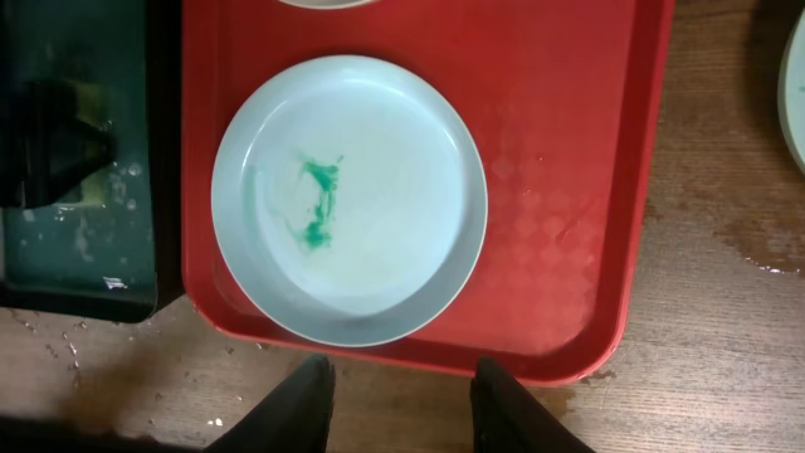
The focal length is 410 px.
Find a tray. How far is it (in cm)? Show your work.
Location: (544, 67)
Edges: (183, 192), (645, 192)
Size in the image = 645 - 183 = 462 px
Actual size ≈ 30.4 cm
Depth = focal length * actual size / size in the image = 410 * 30.4 / 462 = 27.0 cm
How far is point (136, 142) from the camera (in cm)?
31.3
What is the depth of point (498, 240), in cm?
26.8
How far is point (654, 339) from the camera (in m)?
0.255
